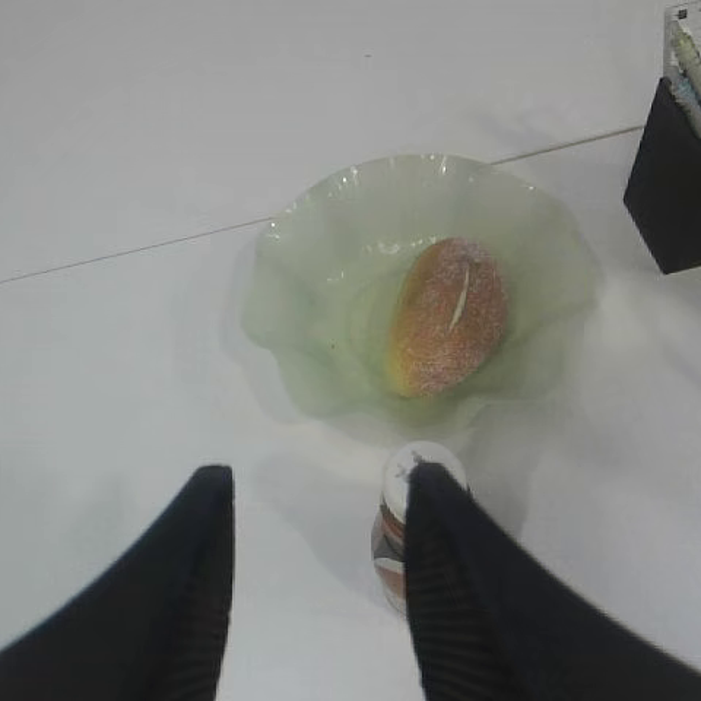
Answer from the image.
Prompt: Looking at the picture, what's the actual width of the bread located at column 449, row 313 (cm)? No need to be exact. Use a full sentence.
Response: A gripper closing on the bread located at column 449, row 313 needs an opening of about 7 cm.

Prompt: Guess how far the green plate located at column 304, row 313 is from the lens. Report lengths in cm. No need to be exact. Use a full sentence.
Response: Seen from the camera, the green plate located at column 304, row 313 lies at a depth of 50 cm.

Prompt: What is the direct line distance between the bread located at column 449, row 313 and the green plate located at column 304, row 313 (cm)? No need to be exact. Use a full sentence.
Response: As the crow flies, the bread located at column 449, row 313 to the green plate located at column 304, row 313 is 11 cm.

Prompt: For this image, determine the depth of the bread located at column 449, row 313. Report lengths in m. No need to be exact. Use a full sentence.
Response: The bread located at column 449, row 313 sits 0.43 m from the camera.

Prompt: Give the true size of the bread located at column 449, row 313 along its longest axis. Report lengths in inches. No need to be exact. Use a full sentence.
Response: The maximum extent of the bread located at column 449, row 313 is roughly 4 in.

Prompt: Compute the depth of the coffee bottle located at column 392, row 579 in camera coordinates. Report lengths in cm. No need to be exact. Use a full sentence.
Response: From the lens, the coffee bottle located at column 392, row 579 is about 33 cm away.

